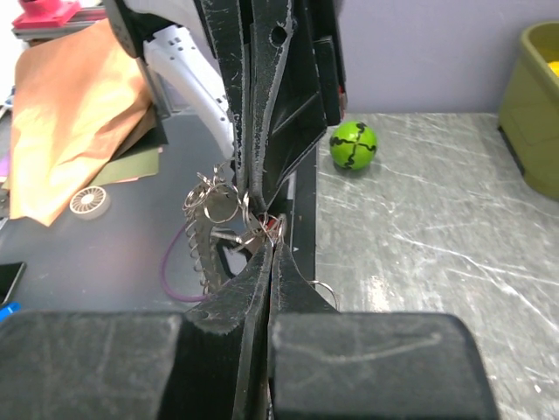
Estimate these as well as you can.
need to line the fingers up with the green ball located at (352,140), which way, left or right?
right
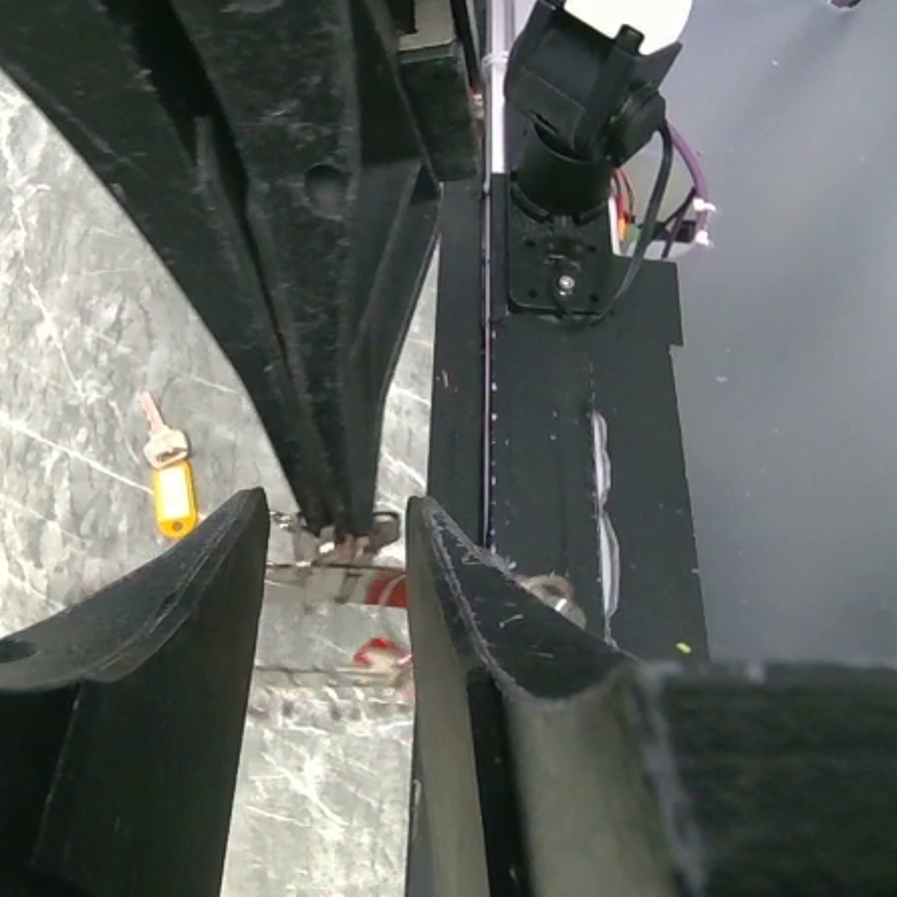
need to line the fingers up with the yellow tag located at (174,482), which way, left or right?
left
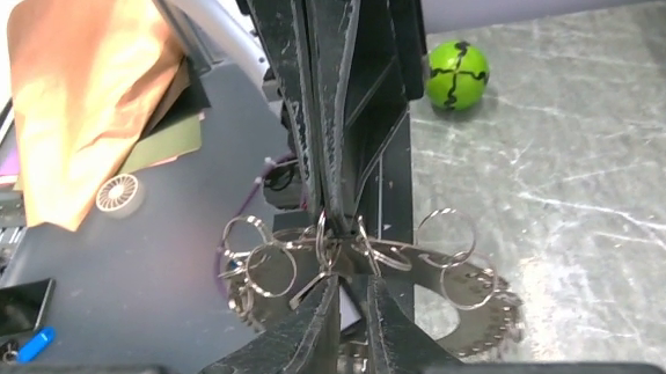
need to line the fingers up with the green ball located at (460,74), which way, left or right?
right
